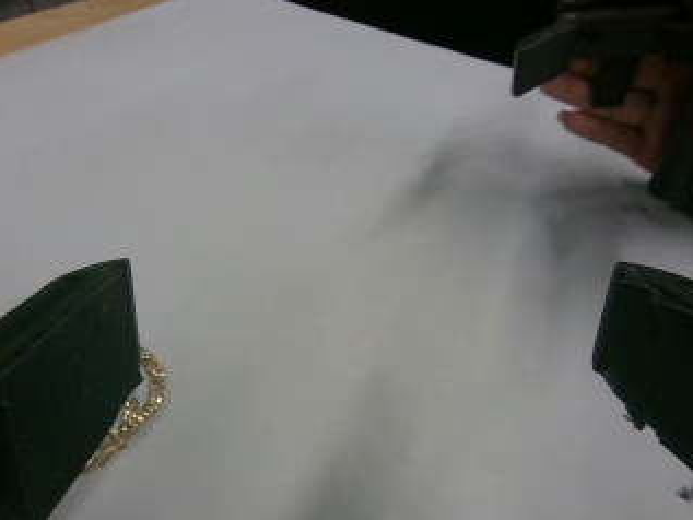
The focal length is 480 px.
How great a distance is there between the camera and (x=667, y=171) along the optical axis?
27.4 cm

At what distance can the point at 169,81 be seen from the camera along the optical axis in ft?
1.127

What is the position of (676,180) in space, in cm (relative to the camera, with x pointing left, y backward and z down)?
(-18.3, -27.2, -4.4)

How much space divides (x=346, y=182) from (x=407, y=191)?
0.124 ft

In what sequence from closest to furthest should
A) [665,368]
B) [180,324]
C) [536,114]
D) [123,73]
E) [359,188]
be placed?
[665,368] → [180,324] → [359,188] → [123,73] → [536,114]

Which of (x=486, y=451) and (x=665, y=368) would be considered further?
(x=486, y=451)

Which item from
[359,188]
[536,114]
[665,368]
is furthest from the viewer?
[536,114]

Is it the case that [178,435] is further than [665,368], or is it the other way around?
[178,435]

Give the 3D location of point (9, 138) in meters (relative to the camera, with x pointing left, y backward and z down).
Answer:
(0.197, -0.266, -0.071)

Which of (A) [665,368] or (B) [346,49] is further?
(B) [346,49]

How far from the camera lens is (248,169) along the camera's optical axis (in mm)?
282

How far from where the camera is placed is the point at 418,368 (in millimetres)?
202

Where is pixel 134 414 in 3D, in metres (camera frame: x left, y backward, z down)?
(0.076, -0.166, 0.055)

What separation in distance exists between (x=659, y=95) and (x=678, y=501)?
202mm

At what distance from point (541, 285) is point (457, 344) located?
0.068m

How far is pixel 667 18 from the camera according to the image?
226mm

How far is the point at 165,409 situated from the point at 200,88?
10.03 inches

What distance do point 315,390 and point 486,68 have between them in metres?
0.385

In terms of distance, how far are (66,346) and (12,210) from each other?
0.208 m

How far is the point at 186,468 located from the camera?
0.513ft

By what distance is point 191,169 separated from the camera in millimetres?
273

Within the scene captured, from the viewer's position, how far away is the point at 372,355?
0.666ft

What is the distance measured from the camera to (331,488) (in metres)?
0.161
